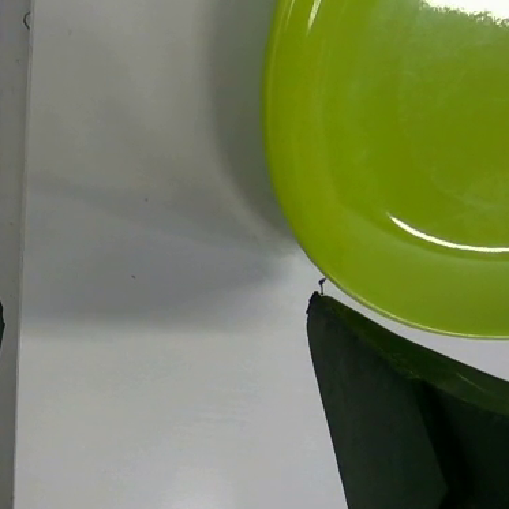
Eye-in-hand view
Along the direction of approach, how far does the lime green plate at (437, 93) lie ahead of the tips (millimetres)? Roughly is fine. 30
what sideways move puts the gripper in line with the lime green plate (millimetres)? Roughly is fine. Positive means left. -71
